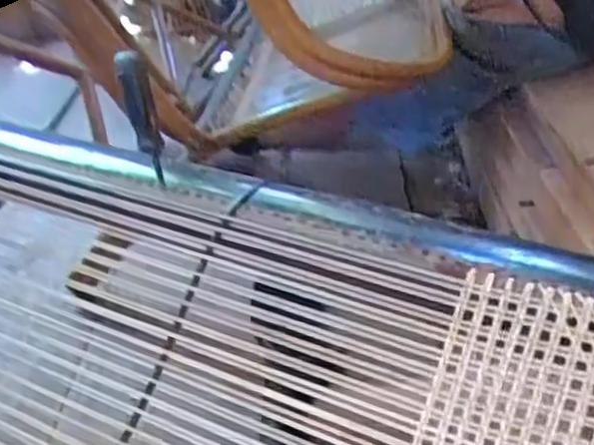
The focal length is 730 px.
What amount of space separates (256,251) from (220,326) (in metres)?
0.063

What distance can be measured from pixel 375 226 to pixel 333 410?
14.5 centimetres

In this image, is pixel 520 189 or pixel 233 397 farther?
pixel 520 189

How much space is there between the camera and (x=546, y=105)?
116.5 centimetres

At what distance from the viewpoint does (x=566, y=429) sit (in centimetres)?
42.7

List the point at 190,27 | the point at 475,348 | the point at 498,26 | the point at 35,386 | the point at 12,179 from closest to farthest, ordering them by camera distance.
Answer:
the point at 475,348
the point at 35,386
the point at 12,179
the point at 498,26
the point at 190,27

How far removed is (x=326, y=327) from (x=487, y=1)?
805 mm

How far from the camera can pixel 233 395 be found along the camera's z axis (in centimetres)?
52.2

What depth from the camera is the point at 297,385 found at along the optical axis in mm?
505

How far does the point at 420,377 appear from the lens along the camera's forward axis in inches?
18.67

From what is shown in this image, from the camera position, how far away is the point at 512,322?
0.467 m

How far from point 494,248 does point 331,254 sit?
4.61 inches

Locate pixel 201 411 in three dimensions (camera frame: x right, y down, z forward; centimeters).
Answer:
(-6.9, 13.5, 52.6)

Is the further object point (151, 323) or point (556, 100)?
point (556, 100)

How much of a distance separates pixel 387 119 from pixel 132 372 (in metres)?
0.863

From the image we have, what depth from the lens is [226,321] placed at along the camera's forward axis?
54.5 centimetres

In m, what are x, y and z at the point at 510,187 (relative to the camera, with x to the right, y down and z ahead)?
(0.384, -0.064, 1.308)

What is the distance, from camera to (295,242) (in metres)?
0.552

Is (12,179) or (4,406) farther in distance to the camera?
(12,179)

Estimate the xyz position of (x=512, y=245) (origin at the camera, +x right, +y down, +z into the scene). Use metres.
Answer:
(0.155, 0.017, 0.522)

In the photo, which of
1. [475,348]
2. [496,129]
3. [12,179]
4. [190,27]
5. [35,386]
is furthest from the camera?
[190,27]

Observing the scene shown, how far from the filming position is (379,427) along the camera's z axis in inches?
18.61

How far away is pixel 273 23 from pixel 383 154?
1.900 feet
